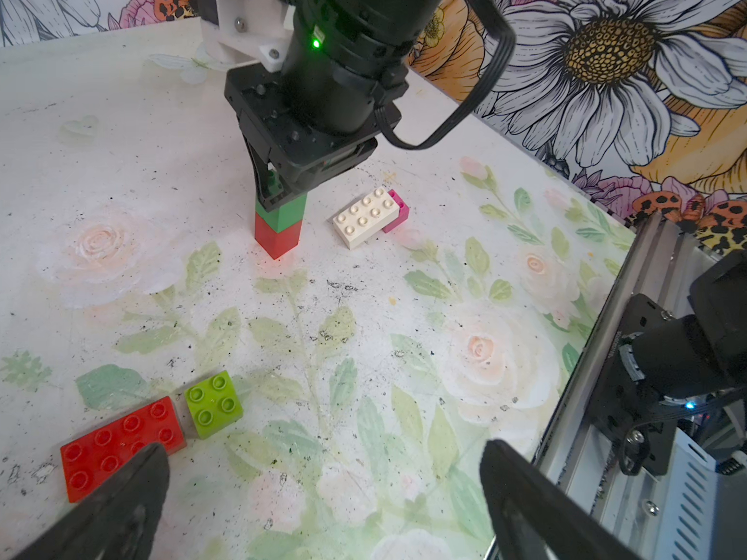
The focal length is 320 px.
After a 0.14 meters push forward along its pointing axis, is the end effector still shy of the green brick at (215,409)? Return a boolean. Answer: False
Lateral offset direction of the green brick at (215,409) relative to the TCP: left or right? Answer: Left.
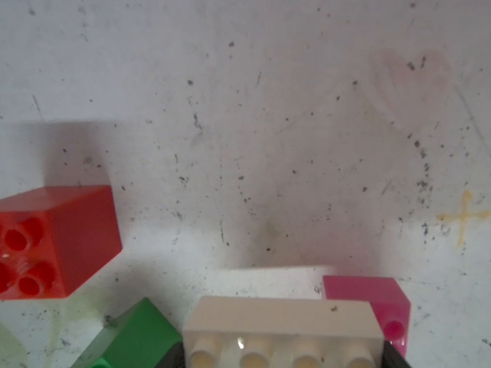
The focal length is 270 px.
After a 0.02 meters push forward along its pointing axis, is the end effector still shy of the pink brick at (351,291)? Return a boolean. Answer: True
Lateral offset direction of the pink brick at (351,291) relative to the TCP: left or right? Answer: Right.
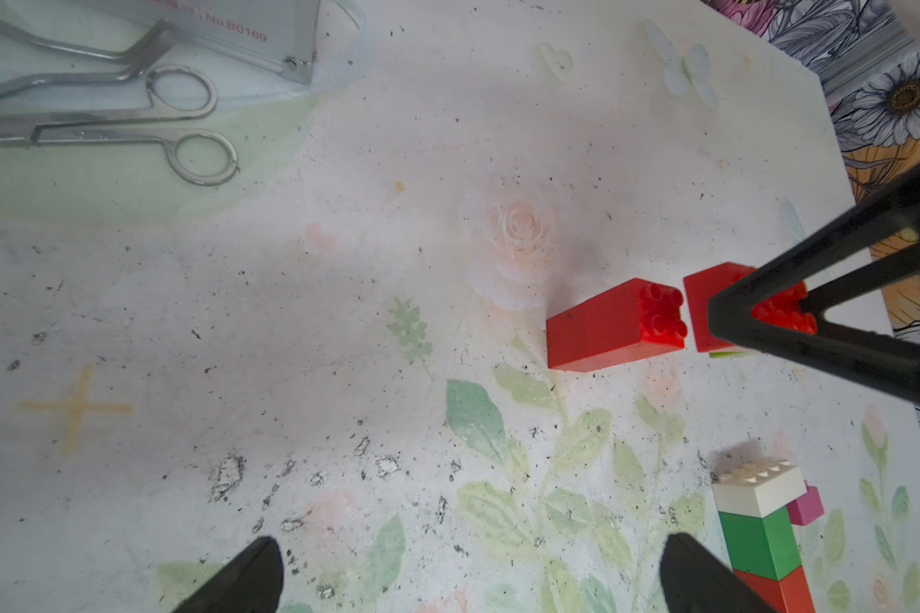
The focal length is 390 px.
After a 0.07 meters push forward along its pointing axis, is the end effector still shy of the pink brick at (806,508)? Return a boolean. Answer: True
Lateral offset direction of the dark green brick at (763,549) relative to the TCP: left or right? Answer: Right.
